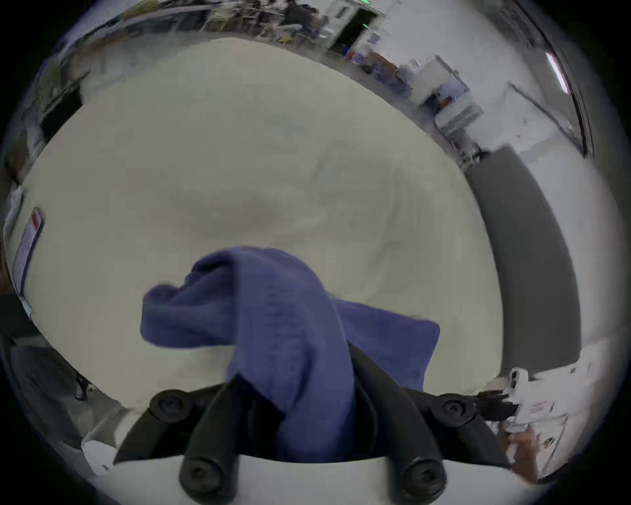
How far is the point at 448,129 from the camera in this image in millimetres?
4276

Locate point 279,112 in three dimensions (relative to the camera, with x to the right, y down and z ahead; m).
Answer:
(-0.098, -0.378, 0.403)

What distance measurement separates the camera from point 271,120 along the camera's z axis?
1.269 ft

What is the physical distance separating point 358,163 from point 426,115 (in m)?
8.27

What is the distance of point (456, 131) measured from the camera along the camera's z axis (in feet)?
13.73

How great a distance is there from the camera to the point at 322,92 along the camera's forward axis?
55.9 cm

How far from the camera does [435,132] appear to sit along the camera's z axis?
15.003ft

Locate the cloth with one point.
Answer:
(281, 324)

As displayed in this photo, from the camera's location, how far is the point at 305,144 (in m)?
0.41

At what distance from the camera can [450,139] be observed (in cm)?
465.5

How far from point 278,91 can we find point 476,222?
3.877 ft

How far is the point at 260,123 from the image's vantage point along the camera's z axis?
1.220 ft

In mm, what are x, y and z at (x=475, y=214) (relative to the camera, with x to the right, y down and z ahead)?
(1017, -250, 889)
